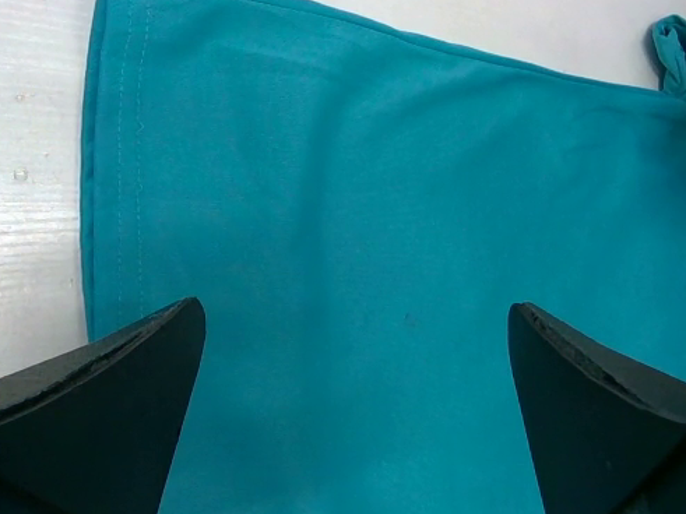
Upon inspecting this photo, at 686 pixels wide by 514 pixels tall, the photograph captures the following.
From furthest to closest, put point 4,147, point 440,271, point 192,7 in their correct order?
1. point 440,271
2. point 192,7
3. point 4,147

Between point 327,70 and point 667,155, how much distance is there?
262mm

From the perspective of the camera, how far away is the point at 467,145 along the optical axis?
29.8 centimetres

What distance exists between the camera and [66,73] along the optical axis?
0.710ft

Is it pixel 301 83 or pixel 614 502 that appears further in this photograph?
pixel 301 83

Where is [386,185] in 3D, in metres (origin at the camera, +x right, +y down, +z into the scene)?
(0.022, -0.036, 0.274)

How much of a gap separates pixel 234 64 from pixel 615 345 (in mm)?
282

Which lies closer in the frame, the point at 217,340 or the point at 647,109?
the point at 217,340

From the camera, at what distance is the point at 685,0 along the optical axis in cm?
40.2

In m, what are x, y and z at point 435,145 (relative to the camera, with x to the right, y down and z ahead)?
(0.049, -0.059, 0.288)

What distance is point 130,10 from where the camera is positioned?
0.741 feet

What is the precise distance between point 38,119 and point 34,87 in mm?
12

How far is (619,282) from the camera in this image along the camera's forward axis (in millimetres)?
347

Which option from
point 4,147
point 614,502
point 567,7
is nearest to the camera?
point 614,502

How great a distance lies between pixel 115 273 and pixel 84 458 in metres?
0.137

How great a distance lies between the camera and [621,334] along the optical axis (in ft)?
1.133

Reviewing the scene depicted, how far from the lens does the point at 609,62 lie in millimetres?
358

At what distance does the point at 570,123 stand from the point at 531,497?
22.5 cm

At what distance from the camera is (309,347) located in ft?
0.828

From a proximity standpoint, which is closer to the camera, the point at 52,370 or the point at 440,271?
the point at 52,370

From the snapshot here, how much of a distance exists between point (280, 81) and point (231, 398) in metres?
0.142

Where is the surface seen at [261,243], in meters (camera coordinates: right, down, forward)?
(-0.035, -0.006, 0.245)

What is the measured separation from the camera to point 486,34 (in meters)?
0.311
